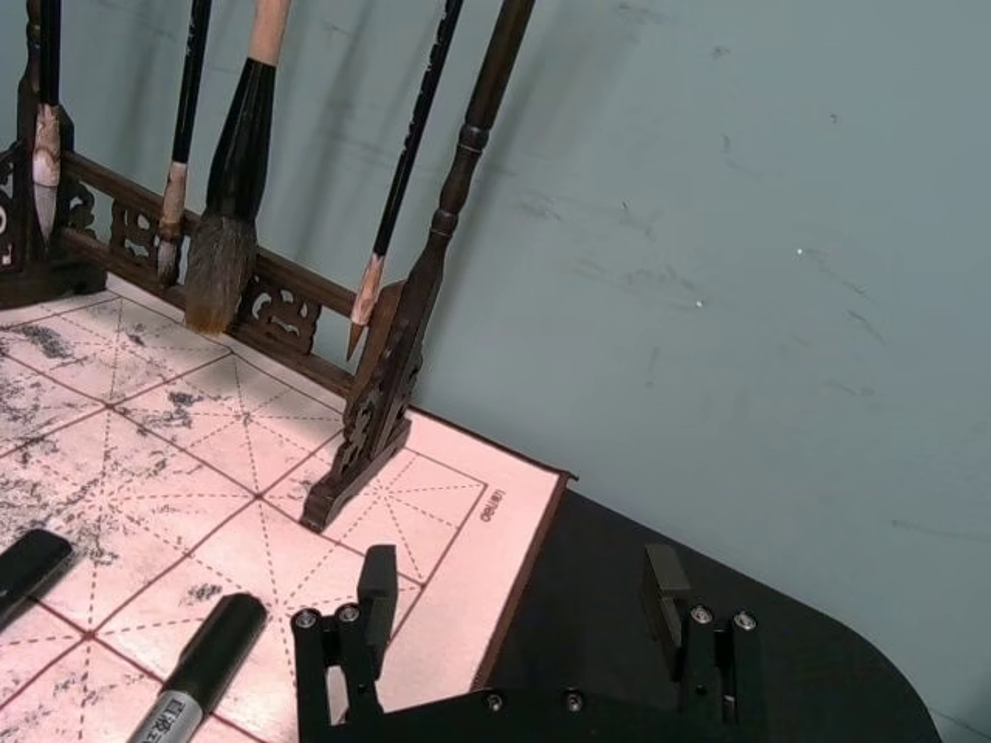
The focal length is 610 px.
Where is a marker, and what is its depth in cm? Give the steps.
Position in the image: (211, 658)
Endpoints: (179, 661), (225, 690)
Span in pixels = √((225 - 179)² + (690 - 661)²) = 54 px
Actual span ≈ 1.9 cm
Depth = focal length × actual span / span in pixels = 610 × 1.9 / 54 = 21.5 cm
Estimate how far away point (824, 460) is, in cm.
38.6
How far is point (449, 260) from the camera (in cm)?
40.8
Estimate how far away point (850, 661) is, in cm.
35.5
